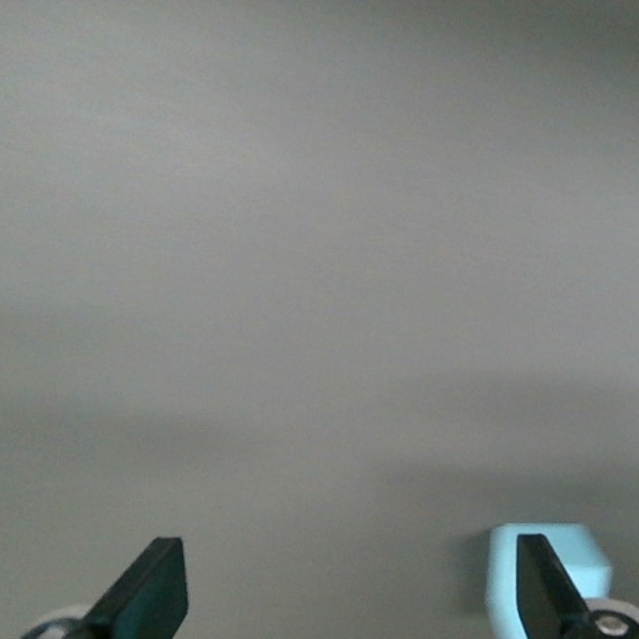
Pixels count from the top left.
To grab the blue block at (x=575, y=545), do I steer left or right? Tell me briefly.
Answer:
Confirmed: right.
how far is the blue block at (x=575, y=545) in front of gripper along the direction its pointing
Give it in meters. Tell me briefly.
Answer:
Close to 0.228 m.
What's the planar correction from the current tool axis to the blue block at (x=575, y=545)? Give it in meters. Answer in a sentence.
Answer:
Move 0.142 m right and 0.091 m down.
